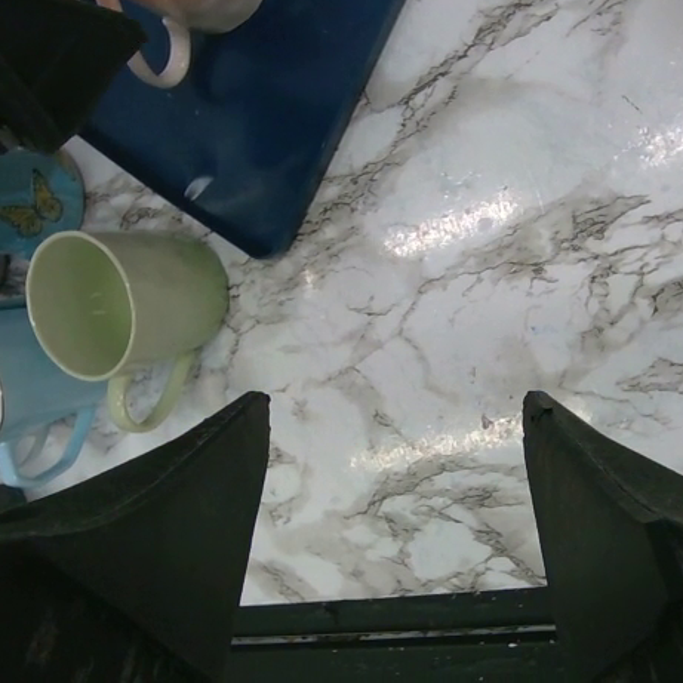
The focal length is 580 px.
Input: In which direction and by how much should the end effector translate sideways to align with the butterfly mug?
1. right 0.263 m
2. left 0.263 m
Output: 2
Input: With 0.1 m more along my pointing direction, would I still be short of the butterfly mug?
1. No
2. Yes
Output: 2
